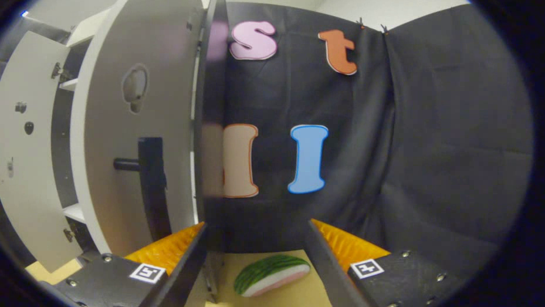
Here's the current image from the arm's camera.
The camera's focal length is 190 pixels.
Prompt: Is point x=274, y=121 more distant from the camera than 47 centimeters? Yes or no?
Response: yes

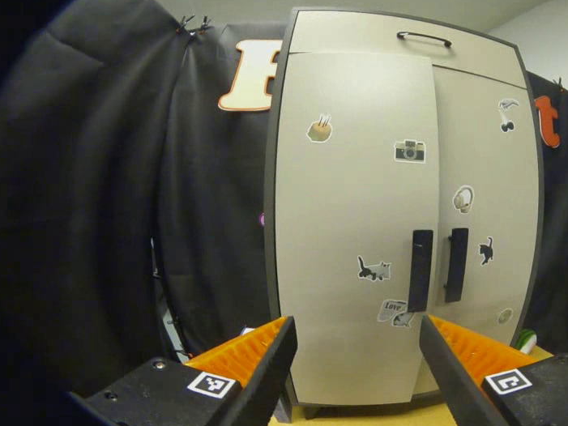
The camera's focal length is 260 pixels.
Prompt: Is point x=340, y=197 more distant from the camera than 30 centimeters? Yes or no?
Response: yes

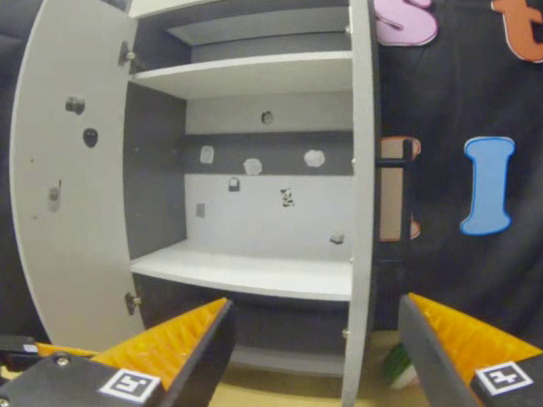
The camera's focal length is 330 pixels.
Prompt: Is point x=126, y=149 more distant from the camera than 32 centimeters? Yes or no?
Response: yes

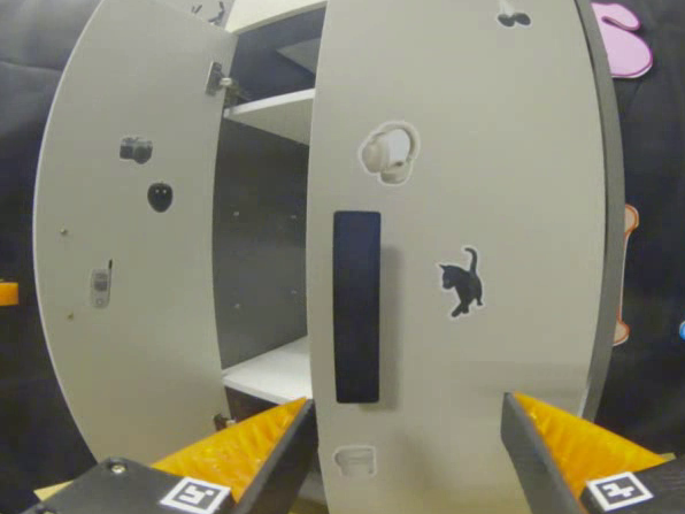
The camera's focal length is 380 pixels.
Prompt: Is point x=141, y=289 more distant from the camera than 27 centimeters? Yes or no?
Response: yes

